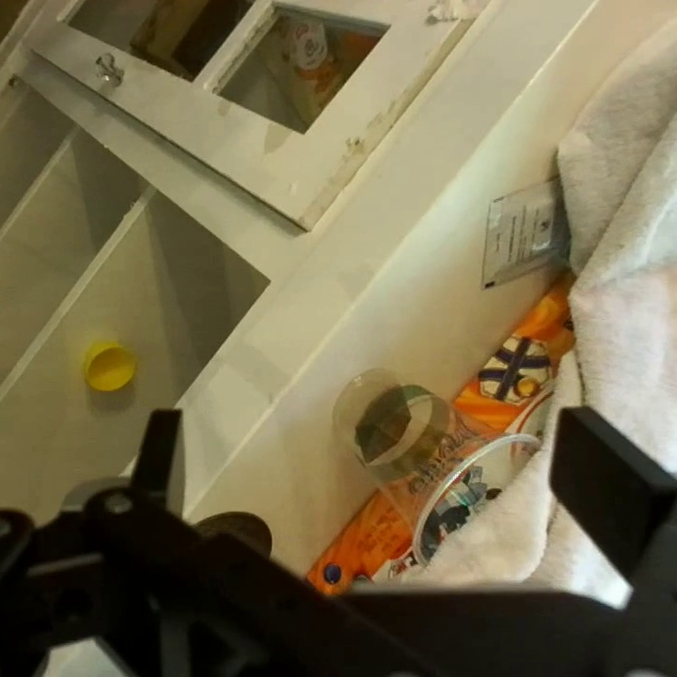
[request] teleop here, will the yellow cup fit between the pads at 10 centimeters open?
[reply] yes
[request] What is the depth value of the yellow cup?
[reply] The depth is 79.0 centimeters.
